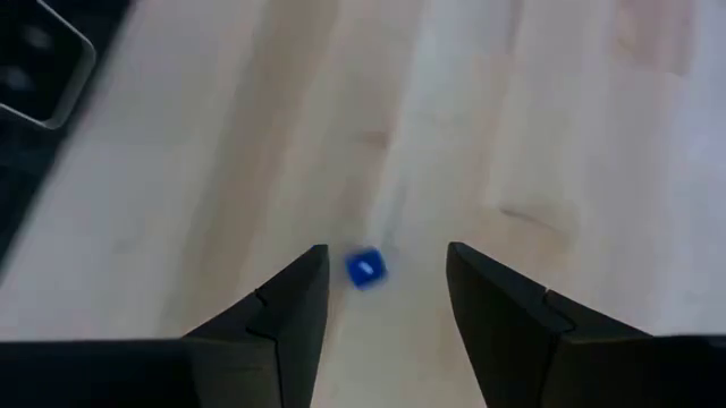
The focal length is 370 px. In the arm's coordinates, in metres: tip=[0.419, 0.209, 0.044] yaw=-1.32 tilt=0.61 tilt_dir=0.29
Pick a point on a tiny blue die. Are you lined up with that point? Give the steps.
Tiny blue die: at (363, 269)
Going straight down, the gripper lands at: (388, 276)
Error right in the image ≈ -0.011 m
Error up in the image ≈ 0.003 m
Image right, in the arm's axes = (cos(yaw), sin(yaw)) = (cos(-1.32), sin(-1.32)) = (0.248, -0.969)
Image up, in the arm's axes = (-sin(yaw), cos(yaw)) = (0.969, 0.248)
Move = error right × image right + error up × image up = -0.011 × (0.248, -0.969) + 0.003 × (0.969, 0.248) = (0.000, 0.011) m
Goal = tip + move = (0.419, 0.209) + (0.000, 0.011) = (0.419, 0.220) m
Length of the move = √(0.000² + 0.011²) = 0.011 m
Lined up (within 0.02 m)? 0.011 < 0.02, so yes
